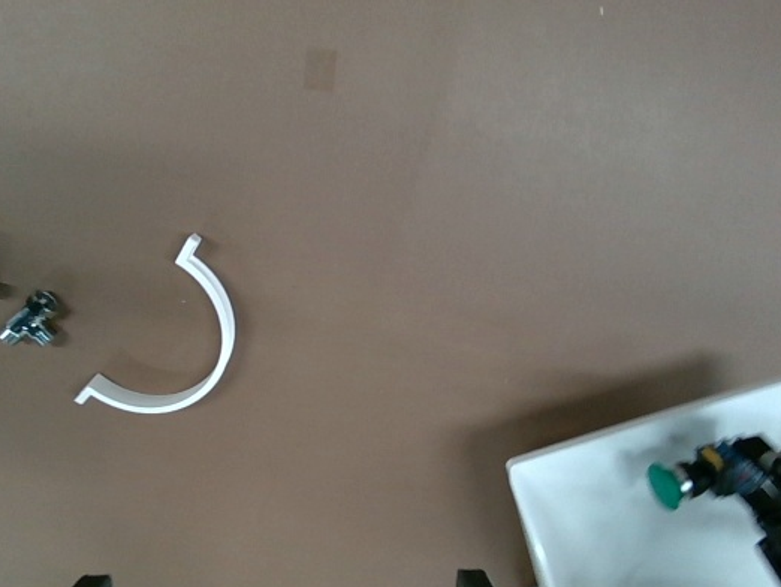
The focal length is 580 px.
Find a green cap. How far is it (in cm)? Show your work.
Location: (663, 484)
Edges: (650, 465), (678, 504)
Span in the image = √((678 − 650)² + (504 − 465)²) = 48 px
Real span ≈ 3.8 cm
Distance from the camera = focal length × real span / span in the image = 580 × 3.8 / 48 = 45.9 cm
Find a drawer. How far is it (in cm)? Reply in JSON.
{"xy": [603, 553], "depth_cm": 53.0}
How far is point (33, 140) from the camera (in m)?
0.470
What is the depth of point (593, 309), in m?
0.519
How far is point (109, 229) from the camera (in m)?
0.497
